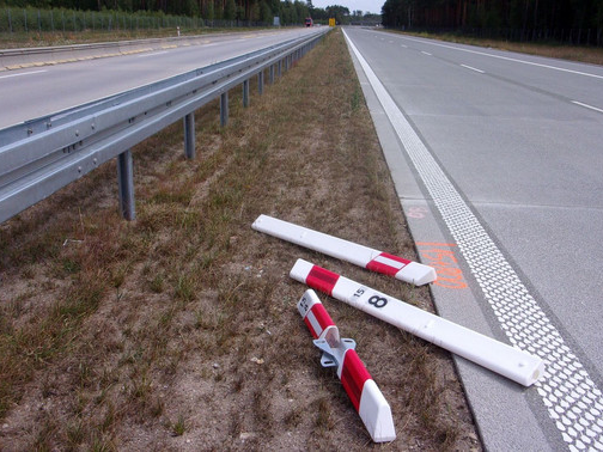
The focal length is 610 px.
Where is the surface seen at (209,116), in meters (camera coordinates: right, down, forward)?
(-1.52, -1.82, 10.16)

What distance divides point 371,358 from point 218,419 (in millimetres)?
862

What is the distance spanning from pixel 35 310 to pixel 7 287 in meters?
0.40

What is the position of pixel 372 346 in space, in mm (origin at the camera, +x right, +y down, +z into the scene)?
(375, 633, 3184)

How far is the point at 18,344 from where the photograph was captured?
299 centimetres

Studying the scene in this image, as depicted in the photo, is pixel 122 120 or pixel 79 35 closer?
pixel 122 120

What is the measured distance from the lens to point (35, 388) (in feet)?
9.03

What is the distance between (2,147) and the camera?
308 cm

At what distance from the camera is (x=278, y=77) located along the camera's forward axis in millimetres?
16925

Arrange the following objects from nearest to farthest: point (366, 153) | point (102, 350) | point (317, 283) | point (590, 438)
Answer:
point (590, 438), point (102, 350), point (317, 283), point (366, 153)

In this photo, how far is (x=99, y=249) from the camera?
164 inches

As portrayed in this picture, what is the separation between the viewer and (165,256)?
4201mm

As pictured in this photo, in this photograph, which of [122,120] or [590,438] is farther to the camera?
[122,120]

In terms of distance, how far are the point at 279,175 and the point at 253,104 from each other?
524cm

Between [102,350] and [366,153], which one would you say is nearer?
[102,350]

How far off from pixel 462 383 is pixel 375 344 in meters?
0.52

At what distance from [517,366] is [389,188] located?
11.2ft

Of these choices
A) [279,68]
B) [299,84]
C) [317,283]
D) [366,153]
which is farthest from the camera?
[279,68]

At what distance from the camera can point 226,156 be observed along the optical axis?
23.3 ft

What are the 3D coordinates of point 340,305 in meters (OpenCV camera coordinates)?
(0.23, 0.47, 3.60)

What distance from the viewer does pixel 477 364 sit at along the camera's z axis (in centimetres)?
299

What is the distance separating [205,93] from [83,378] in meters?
5.18

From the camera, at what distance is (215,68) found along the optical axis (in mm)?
8392
